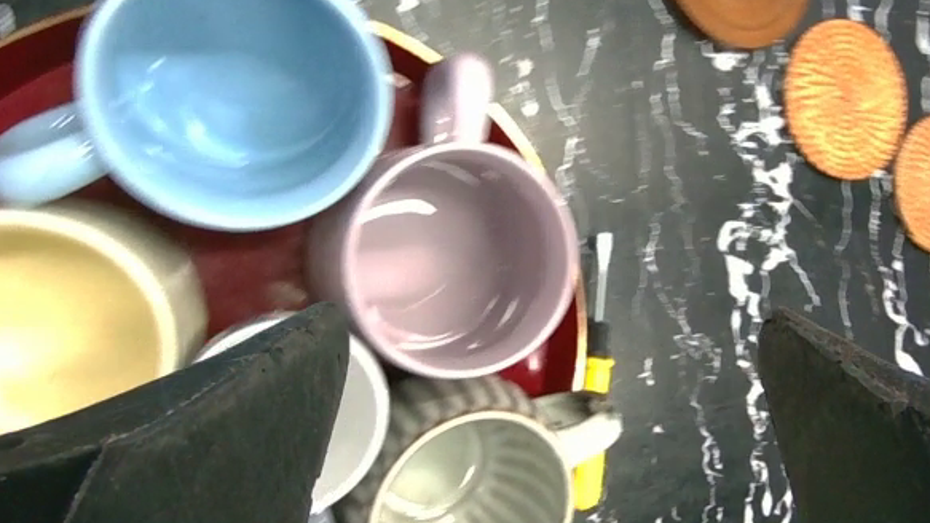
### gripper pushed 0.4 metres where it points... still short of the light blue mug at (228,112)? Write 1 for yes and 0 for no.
0

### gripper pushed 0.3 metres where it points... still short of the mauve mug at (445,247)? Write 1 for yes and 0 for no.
0

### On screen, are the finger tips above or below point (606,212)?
below

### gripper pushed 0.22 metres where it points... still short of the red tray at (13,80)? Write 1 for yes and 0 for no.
0

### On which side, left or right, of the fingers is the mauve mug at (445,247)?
left

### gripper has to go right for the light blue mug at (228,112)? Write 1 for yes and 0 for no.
0

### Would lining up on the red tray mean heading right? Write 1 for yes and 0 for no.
0

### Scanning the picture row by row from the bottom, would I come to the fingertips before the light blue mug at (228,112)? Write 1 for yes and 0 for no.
1

